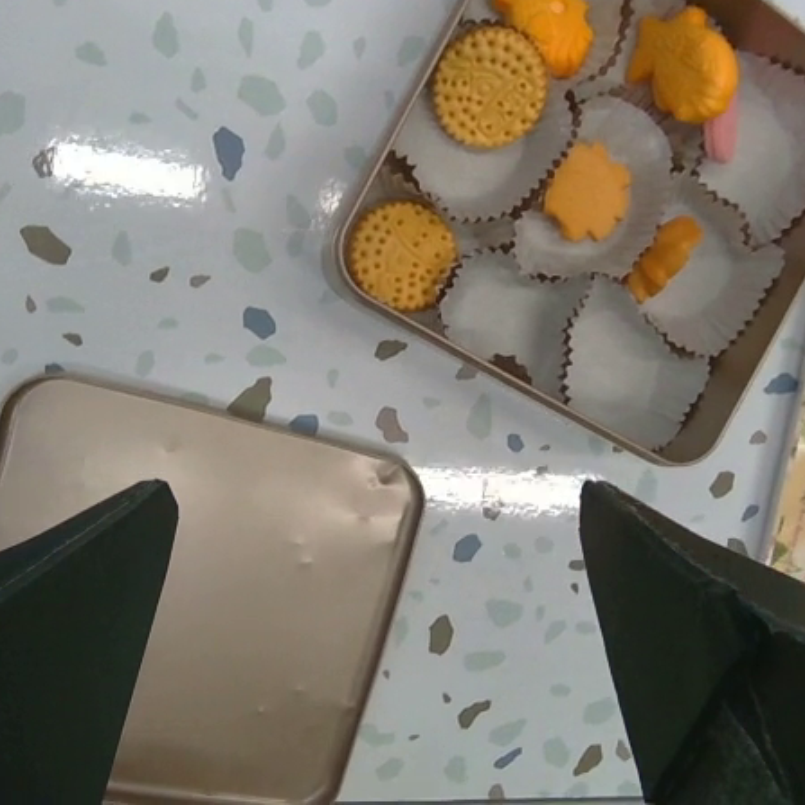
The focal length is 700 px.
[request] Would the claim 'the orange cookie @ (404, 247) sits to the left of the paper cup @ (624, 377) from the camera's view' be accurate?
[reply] yes
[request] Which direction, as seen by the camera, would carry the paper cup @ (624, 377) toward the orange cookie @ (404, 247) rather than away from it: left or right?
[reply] left
